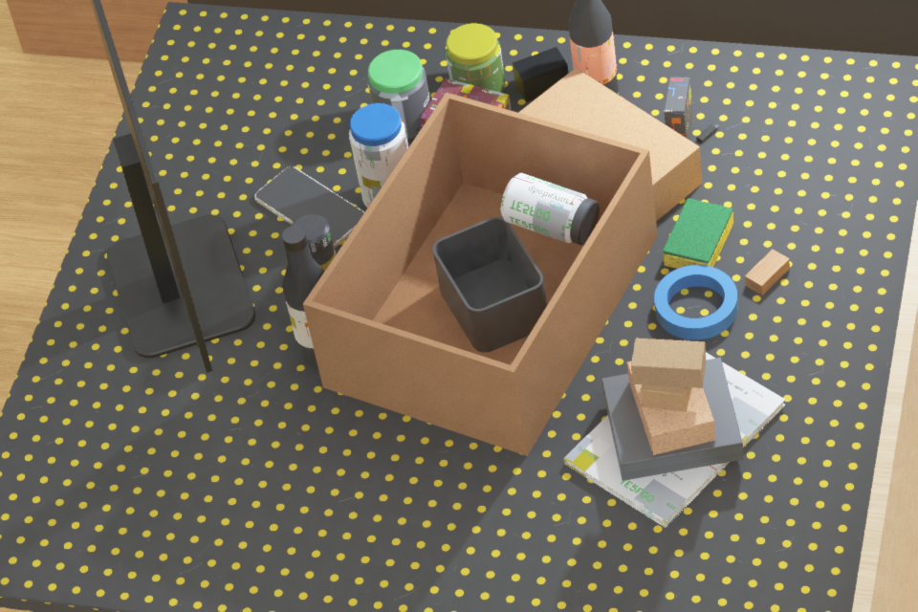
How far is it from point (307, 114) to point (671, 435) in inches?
33.39

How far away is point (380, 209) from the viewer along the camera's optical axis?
367.1 centimetres

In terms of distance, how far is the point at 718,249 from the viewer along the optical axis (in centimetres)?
374.7

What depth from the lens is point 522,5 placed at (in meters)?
4.175

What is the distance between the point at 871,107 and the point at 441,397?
0.786m

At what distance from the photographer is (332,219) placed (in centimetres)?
387.2

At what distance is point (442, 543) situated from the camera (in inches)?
137.99

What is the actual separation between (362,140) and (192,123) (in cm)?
37.2

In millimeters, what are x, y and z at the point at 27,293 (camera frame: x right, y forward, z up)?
(-735, 4780, 22)

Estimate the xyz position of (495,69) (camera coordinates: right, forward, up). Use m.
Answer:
(0.052, 3.954, 0.333)

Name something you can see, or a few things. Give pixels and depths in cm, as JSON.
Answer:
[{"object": "jar", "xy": [549, 209], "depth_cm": 366.5}, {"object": "block", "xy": [538, 73], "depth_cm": 395.9}]

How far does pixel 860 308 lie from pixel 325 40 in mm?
932

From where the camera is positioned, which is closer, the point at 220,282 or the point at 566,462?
the point at 566,462

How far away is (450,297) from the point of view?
12.179 ft

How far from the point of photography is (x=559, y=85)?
389.6 cm

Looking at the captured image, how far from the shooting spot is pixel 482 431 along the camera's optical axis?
141.15 inches
